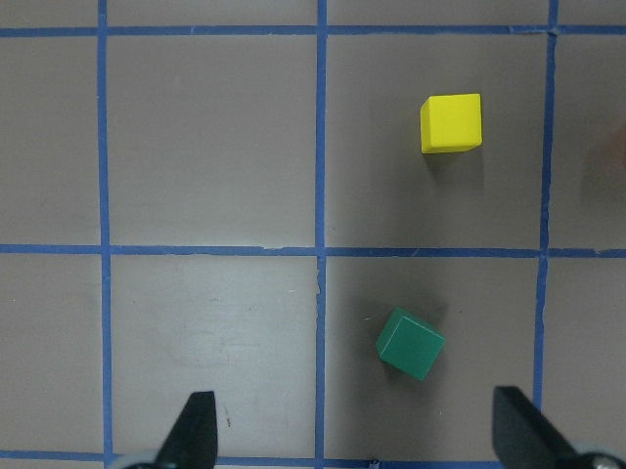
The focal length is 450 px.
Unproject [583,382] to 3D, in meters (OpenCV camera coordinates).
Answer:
(0.292, 0.164, 0.495)

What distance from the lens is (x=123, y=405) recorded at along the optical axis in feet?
1.682

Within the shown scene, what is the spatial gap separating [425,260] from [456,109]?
16.0 cm

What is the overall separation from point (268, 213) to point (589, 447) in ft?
1.440

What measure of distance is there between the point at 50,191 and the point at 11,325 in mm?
161

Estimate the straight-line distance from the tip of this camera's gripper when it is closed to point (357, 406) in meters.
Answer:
0.371

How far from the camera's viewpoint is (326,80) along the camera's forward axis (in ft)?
1.600

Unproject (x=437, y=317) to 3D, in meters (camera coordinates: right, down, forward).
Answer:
(0.132, 0.092, 0.497)

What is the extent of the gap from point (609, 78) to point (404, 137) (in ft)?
0.739

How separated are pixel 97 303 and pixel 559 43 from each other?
57.8cm

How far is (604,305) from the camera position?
0.490 meters

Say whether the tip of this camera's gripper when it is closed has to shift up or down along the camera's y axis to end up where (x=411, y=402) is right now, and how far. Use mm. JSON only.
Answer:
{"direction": "down", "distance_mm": 129}

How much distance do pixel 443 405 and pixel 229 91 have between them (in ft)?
1.371

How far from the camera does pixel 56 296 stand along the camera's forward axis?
50.8 cm

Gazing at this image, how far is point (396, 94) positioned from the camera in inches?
19.14

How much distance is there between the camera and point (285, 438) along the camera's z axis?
0.509m

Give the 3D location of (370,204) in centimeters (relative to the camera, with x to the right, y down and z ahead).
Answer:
(5.8, -3.2, 49.3)

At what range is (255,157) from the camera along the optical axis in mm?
494

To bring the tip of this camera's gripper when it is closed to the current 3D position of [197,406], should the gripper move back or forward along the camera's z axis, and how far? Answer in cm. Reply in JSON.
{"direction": "back", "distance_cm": 2.7}

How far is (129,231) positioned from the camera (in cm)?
50.2

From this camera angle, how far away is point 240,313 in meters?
0.503

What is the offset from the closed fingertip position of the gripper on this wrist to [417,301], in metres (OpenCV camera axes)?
(0.098, 0.016, 0.336)
